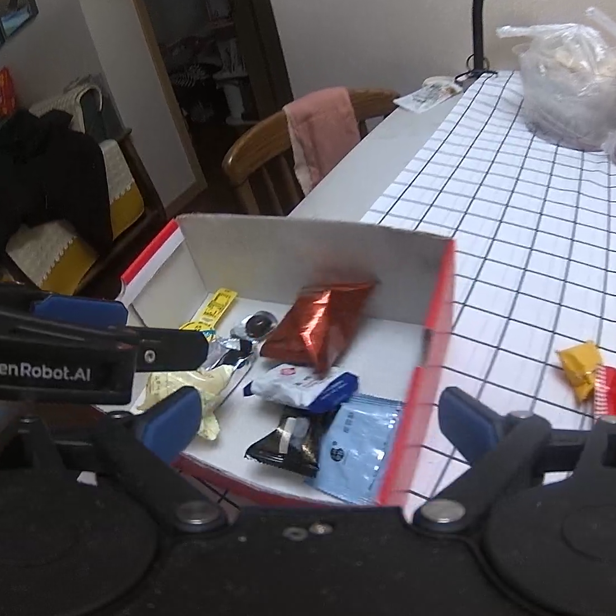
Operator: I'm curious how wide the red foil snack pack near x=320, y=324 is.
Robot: 2.4 inches
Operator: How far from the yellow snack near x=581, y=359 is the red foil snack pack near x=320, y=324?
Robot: 8.9 inches
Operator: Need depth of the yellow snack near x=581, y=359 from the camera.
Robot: 11.9 inches
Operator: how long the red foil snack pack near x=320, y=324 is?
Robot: 3.4 inches
